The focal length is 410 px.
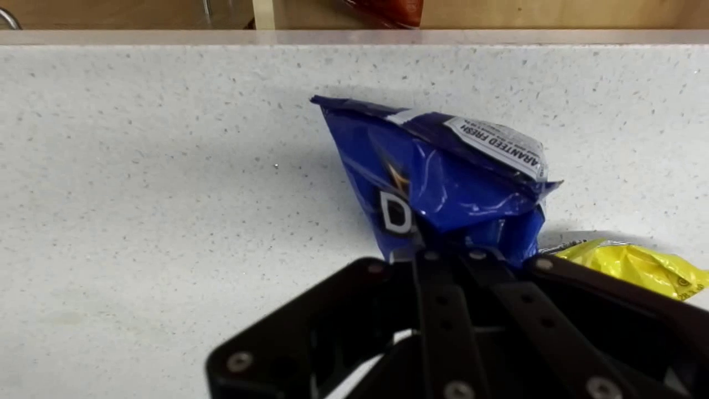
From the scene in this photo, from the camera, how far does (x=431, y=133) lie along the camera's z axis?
0.144 m

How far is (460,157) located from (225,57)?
144 mm

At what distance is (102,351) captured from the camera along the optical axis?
353 mm

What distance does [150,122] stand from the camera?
0.235m

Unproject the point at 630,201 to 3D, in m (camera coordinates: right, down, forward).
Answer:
(0.180, 0.002, 0.268)

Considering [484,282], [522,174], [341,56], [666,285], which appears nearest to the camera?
[484,282]

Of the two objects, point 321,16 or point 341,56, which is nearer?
point 341,56

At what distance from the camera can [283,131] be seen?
239 mm

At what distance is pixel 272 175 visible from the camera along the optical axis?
0.256 m

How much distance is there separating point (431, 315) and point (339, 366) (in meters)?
0.033

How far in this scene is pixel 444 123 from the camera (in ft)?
0.496

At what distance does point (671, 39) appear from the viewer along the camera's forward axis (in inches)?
8.68

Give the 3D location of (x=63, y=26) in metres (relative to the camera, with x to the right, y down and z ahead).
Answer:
(-0.305, -0.180, 0.423)

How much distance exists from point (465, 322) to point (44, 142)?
26.6 cm

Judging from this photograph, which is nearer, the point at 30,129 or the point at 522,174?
the point at 522,174

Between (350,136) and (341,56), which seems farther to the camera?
(341,56)

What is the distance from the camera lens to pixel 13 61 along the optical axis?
21.5 cm

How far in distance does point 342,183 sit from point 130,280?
18.2 cm

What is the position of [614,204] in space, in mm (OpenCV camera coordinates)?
(171, 3, 270)

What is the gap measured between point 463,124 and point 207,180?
17.1cm

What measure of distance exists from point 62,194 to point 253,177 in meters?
0.125

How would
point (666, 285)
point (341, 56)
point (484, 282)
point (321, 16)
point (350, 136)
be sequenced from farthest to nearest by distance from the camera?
point (321, 16) > point (666, 285) > point (341, 56) > point (350, 136) > point (484, 282)

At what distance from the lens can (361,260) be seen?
0.403 feet
